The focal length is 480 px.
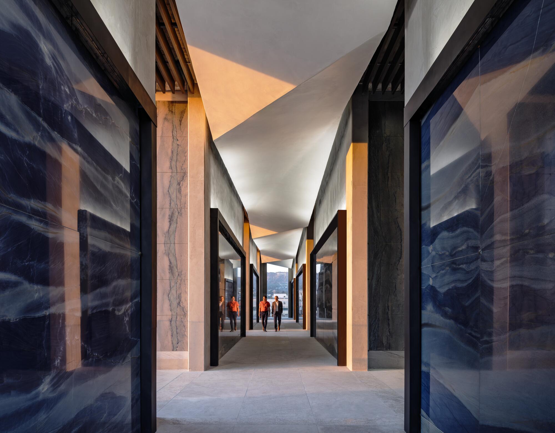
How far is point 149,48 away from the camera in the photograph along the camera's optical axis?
568 centimetres

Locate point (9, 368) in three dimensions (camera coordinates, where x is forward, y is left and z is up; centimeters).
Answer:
(253, 140, -80)

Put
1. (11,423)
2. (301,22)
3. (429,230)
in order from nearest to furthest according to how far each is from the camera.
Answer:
(11,423)
(429,230)
(301,22)

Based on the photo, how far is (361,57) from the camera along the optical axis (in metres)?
8.05

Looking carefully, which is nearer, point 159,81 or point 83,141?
point 83,141

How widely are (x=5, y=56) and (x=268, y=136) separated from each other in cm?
899

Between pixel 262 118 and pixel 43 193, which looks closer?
pixel 43 193

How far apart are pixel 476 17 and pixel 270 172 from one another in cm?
1170

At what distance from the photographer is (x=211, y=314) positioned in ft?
36.2

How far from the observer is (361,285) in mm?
9938

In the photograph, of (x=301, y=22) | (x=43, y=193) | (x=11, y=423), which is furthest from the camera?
(x=301, y=22)

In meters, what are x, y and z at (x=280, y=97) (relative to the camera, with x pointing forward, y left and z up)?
(8.98, -0.05, 2.21)

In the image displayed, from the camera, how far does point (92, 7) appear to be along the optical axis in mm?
3635

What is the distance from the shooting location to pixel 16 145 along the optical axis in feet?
8.70

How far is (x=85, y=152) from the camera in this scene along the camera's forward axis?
3.77 m

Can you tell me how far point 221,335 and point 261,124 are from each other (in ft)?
18.0

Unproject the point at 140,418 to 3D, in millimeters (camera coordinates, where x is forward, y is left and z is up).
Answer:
(5297, 1501, -2219)

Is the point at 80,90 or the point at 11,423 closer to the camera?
the point at 11,423

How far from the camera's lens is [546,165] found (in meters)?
2.70

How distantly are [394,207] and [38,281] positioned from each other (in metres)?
9.02

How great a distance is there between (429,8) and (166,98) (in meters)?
7.31

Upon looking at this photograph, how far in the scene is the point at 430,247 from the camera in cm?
499

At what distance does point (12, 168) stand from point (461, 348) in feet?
11.6
